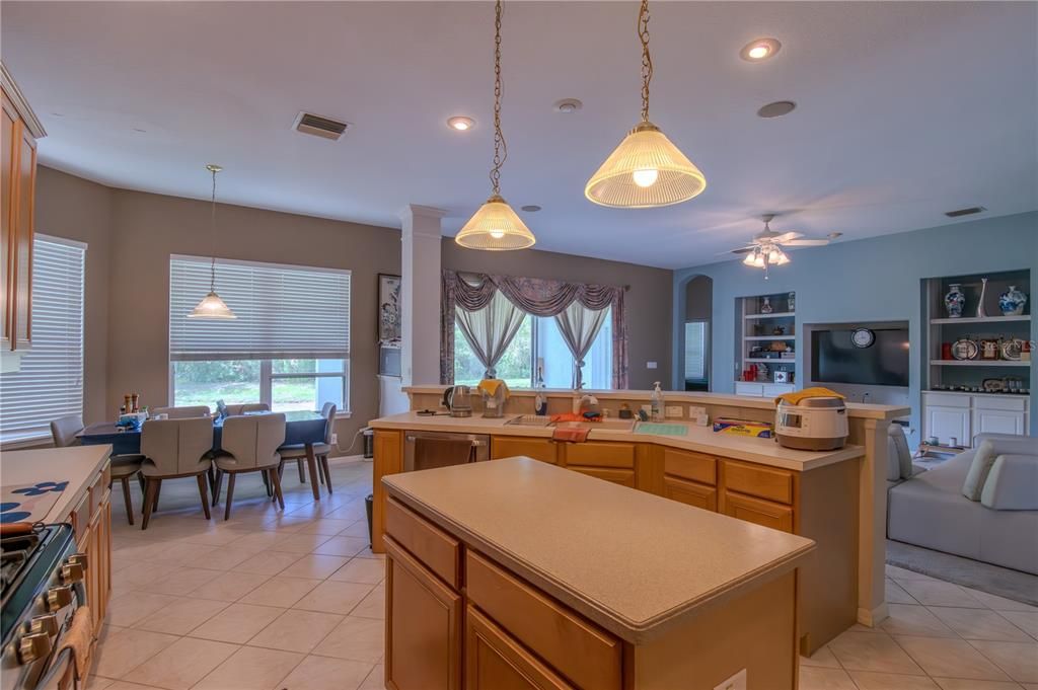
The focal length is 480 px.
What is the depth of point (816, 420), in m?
2.293
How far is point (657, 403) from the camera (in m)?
3.363
